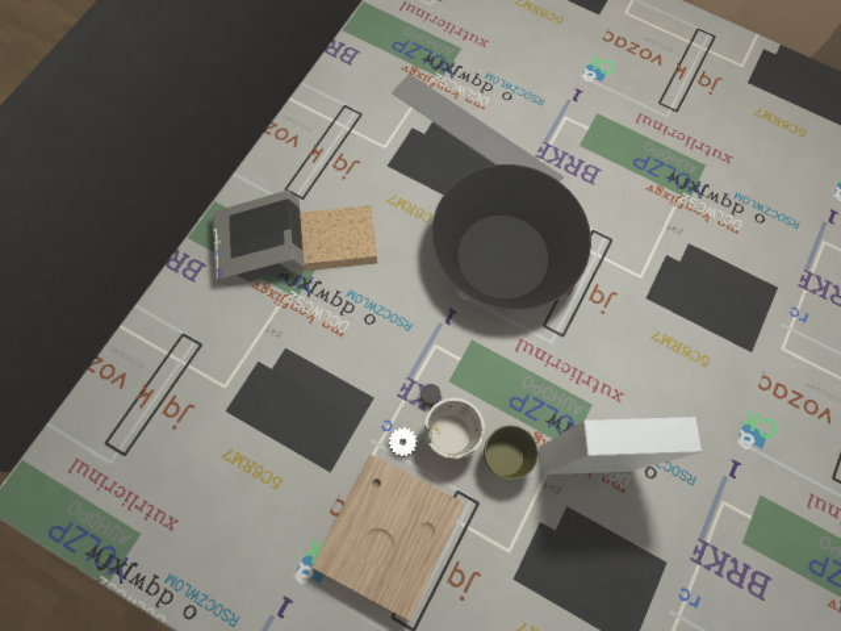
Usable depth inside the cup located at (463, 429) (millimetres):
42
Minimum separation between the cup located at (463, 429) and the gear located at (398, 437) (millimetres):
11
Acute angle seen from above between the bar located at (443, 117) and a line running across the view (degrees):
38
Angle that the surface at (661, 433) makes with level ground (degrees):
0
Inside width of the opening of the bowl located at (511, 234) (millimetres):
150
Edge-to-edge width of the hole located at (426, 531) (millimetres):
15
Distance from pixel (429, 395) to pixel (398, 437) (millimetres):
48
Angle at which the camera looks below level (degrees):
72
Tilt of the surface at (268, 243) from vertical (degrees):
70
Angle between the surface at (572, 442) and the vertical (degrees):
0
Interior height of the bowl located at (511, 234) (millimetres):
51
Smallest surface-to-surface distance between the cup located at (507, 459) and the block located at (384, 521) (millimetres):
36
